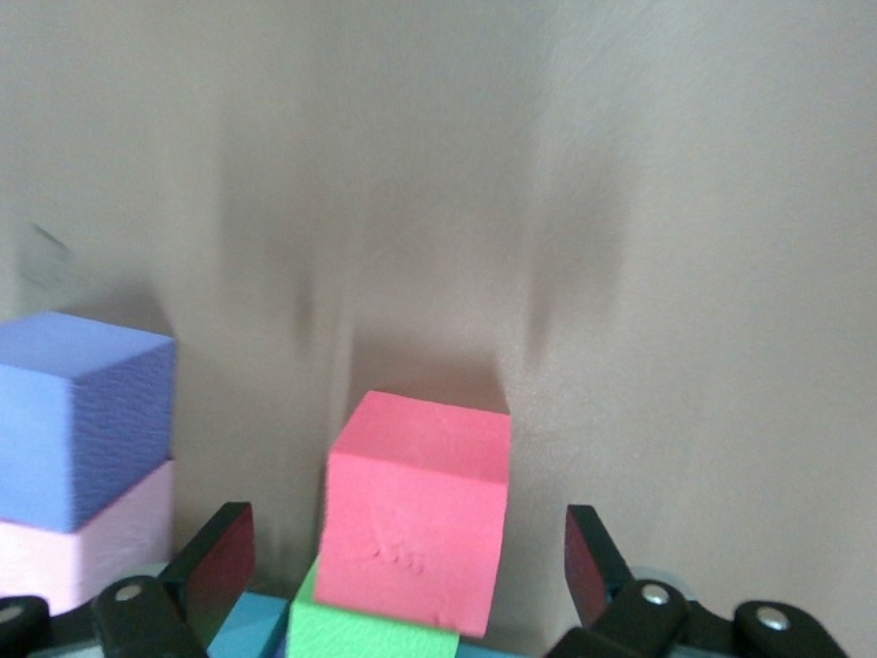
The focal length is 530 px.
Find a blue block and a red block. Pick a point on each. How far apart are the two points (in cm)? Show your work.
Blue block: at (87, 384), depth ≈ 18.3 cm
Red block: at (418, 469), depth ≈ 17.1 cm
Gap across the image ≈ 11.9 cm
Depth gap = 18.3 - 17.1 = 1.2 cm
Straight-line distance = √(gap across the image² + depth gap²) = √(11.9² + 1.2²) = 12.0 cm
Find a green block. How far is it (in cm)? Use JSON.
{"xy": [324, 631], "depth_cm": 18.5}
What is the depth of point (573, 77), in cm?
19.1
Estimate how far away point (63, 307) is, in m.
0.23
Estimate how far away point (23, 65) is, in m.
0.21
